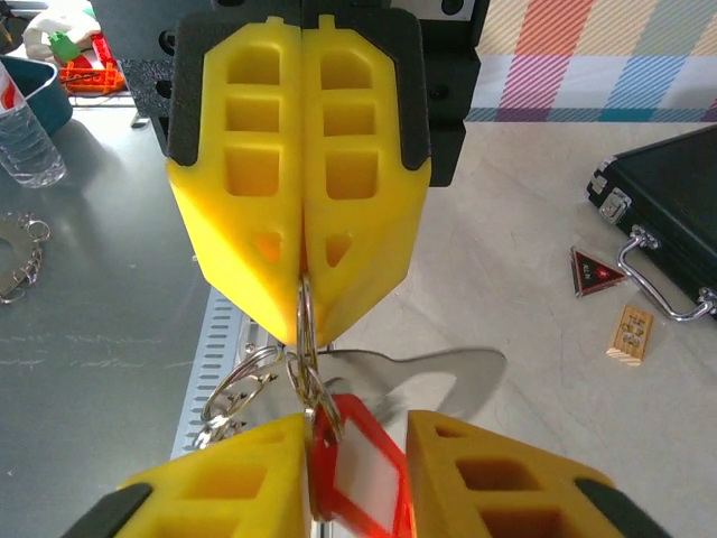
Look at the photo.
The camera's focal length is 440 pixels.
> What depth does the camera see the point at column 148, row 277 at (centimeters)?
49.0
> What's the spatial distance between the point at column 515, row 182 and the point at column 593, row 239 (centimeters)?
12.4
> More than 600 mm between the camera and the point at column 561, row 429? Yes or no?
No
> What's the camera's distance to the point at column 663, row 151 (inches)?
20.7
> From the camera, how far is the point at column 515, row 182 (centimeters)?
58.9
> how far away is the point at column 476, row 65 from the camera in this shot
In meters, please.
0.126
